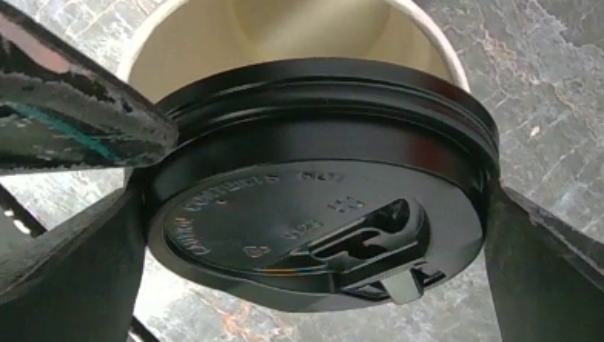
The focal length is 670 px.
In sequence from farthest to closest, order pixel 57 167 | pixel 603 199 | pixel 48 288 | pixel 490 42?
pixel 603 199 → pixel 490 42 → pixel 57 167 → pixel 48 288

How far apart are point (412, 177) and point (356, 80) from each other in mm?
22

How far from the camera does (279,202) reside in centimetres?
13.7

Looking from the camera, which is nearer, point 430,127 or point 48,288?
point 48,288

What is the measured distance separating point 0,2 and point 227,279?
0.097m

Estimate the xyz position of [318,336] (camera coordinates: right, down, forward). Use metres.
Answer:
(0.009, 0.088, 0.361)

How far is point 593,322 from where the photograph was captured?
0.090 metres

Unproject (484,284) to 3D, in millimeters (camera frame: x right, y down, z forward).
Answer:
(92, 56, 335)

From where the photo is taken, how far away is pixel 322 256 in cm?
15.7

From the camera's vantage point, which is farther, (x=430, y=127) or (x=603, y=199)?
(x=603, y=199)

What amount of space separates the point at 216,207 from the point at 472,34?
0.163 m

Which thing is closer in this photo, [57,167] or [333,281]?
[57,167]

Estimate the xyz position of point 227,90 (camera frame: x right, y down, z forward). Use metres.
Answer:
(-0.014, -0.016, 0.128)

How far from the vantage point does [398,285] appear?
0.524ft

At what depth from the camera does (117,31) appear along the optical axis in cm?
27.1

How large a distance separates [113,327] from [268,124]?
47 millimetres

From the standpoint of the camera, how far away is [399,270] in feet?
0.509

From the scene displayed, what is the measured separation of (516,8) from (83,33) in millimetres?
175

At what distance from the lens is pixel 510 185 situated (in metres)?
0.301

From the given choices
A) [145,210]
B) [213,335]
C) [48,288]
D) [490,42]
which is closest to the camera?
[48,288]

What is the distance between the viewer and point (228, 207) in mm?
138

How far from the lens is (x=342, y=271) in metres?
0.160

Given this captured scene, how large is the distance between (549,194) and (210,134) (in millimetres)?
218
